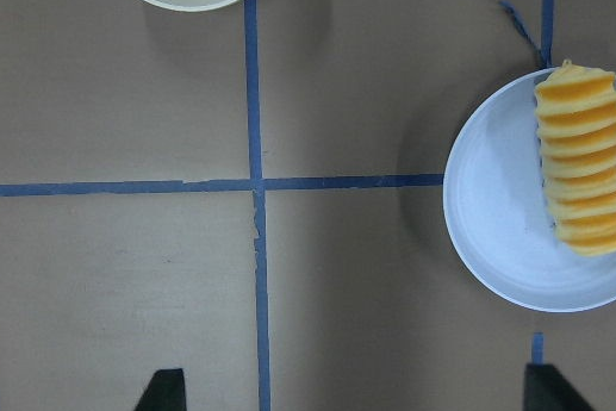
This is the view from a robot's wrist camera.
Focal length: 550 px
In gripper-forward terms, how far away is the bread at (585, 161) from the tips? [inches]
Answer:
Around 10.4 in to go.
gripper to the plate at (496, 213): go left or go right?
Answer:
It's right for the plate at (496, 213).
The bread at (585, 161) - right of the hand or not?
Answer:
Yes.
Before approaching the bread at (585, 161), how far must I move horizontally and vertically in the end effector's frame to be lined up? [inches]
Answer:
Move the gripper 7.6 in to the right and 1.7 in up.
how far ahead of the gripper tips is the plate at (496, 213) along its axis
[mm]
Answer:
The plate at (496, 213) is 311 mm ahead.
